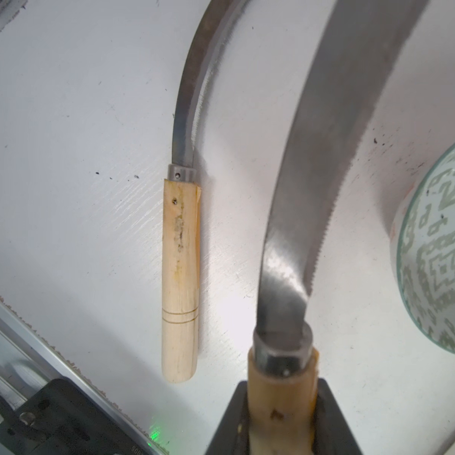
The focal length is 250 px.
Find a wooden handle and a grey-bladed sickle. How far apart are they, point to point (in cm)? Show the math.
Wooden handle: pixel (182, 195), depth ≈ 15.5 cm
Grey-bladed sickle: pixel (204, 44), depth ≈ 14.9 cm
Difference across the image ≈ 8.3 cm
Depth difference = 15.5 - 14.9 = 0.6 cm
Total distance = √(difference across the image² + depth difference²) = √(8.3² + 0.6²) = 8.3 cm
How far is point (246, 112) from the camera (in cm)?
16.5
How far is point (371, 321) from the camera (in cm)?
19.6
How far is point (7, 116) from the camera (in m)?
0.164
